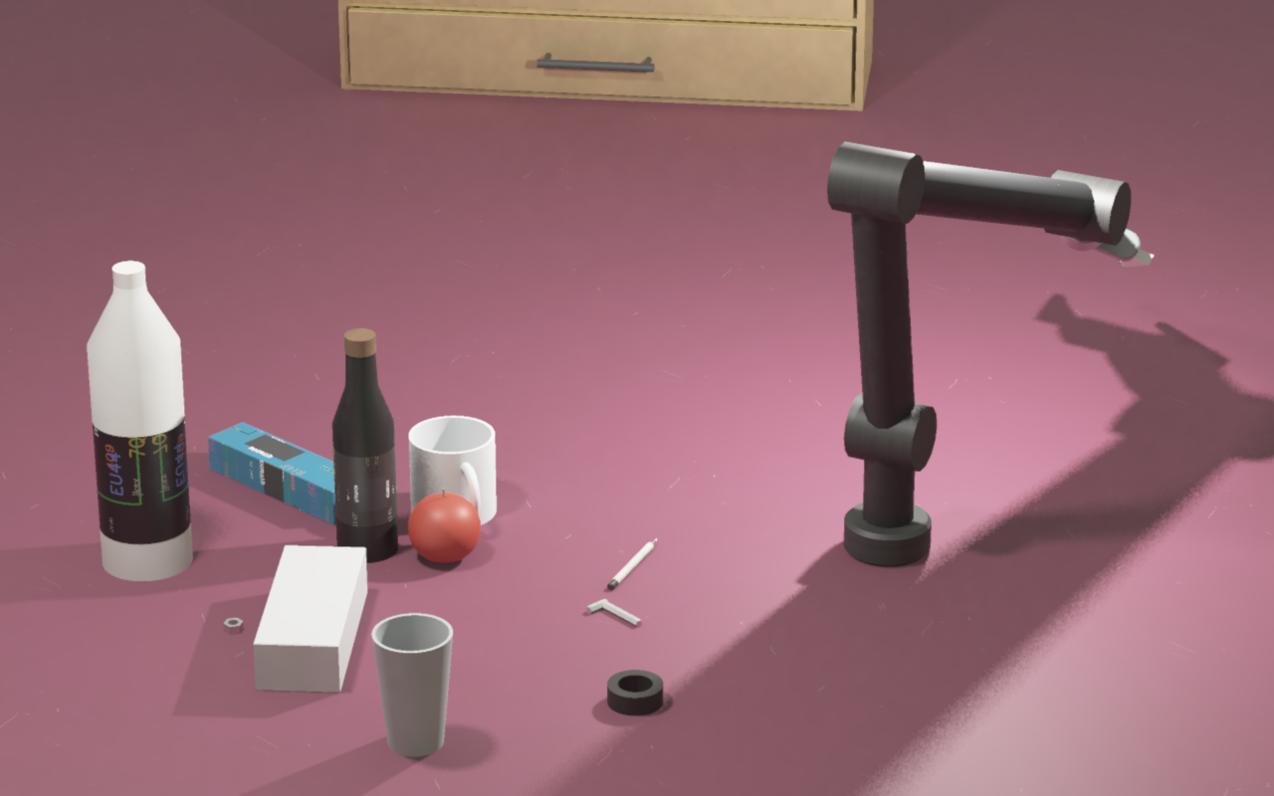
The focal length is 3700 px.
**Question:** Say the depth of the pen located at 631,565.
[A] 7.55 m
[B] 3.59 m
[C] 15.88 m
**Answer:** [B]

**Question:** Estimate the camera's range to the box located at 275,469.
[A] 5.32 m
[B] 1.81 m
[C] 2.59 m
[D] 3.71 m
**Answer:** [D]

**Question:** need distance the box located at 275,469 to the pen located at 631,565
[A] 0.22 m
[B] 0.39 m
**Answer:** [B]

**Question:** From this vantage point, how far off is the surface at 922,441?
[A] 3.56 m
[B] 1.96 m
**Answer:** [A]

